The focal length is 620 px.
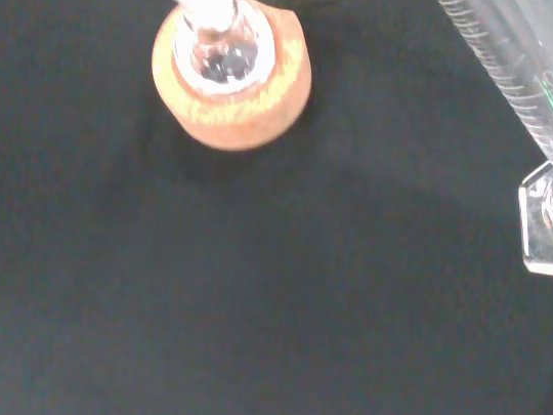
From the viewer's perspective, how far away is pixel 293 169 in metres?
0.322

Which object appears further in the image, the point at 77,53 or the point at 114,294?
the point at 77,53

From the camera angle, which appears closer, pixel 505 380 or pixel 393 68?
pixel 505 380

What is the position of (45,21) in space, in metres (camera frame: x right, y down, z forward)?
(-0.140, -0.113, 0.377)

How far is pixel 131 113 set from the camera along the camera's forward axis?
1.142ft

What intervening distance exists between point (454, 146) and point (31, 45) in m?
0.251

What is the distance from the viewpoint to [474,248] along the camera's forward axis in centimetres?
29.5

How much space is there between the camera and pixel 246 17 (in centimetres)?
29.3

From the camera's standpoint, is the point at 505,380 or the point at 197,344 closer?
the point at 505,380

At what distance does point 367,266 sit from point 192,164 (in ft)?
0.351

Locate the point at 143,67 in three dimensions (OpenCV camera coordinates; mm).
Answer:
(-76, -80, 356)

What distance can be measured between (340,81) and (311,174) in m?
0.054

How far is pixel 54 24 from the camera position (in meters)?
0.375

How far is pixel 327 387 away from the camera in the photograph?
0.945ft

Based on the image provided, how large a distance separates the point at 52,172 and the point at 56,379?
0.111 meters

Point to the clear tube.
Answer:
[516, 63]

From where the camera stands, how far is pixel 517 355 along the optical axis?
0.916ft

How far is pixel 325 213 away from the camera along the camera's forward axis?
313 millimetres
